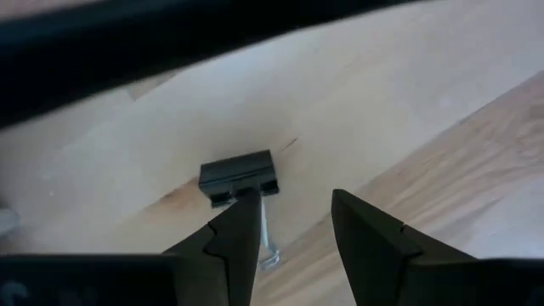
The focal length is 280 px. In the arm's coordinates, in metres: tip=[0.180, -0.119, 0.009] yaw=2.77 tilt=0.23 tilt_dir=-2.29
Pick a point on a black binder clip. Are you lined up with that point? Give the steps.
Black binder clip: pixel (240, 177)
Going straight down, the gripper lands at: (291, 189)
Error right in the image ≈ -0.024 m
Error up in the image ≈ 0.008 m
Image right, in the arm's axes = (cos(yaw), sin(yaw)) = (cos(2.77), sin(2.77)) = (-0.932, 0.363)
Image up, in the arm's axes = (-sin(yaw), cos(yaw)) = (-0.363, -0.932)
Move = error right × image right + error up × image up = -0.024 × (-0.932, 0.363) + 0.008 × (-0.363, -0.932) = (0.019, -0.016) m
New position = tip + move = (0.180, -0.119) + (0.019, -0.016) = (0.199, -0.135) m
Distance to move = √(0.019² + (-0.016)²) = 0.025 m
Lined up (within 0.02 m)? 0.025 ≥ 0.02, so no
